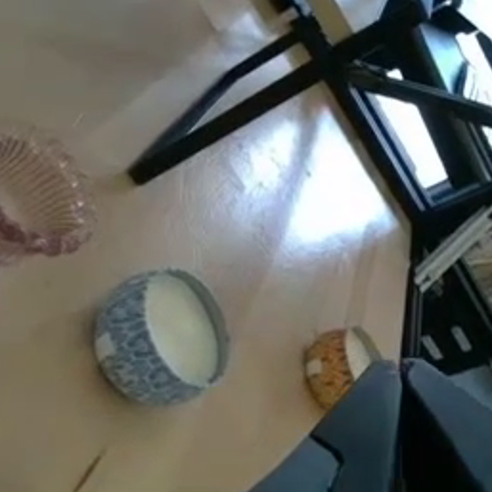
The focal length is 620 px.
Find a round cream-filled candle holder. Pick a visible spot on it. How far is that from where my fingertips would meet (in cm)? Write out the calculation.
Where the fingertips would meet: pixel (394, 386), depth ≈ 11.0 cm
Round cream-filled candle holder: pixel (159, 332), depth ≈ 26.7 cm
Forward = object depth - fingertip depth = 26.7 - 11.0 = 15.7 cm
Right of the fingertips ≈ -8.7 cm
Down from the fingertips ≈ 0.4 cm
Distance = √(forward² + right² + down²) = √(15.7² + (-8.7)² + 0.4²) = 18.0 cm
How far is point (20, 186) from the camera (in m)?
0.162
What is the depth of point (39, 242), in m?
0.160
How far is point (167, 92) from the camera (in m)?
0.406
